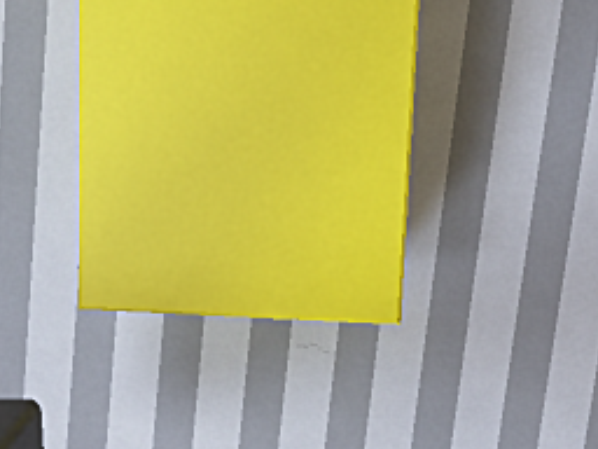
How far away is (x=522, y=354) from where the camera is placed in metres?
0.21

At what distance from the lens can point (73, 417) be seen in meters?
0.21

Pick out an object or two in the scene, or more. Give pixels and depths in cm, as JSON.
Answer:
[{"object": "block", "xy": [248, 61], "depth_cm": 15.7}]

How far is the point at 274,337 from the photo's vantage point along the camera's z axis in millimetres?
210

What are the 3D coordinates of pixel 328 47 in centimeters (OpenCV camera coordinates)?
(0.4, -2.4, 15.6)

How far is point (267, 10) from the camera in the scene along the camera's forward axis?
0.511 ft

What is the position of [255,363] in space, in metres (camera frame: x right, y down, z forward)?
(-0.008, 0.025, 0.212)

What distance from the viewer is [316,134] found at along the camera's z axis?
6.24 inches

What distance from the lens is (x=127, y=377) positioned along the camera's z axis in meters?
0.21

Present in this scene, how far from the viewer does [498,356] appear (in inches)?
8.22

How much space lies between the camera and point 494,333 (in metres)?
0.21
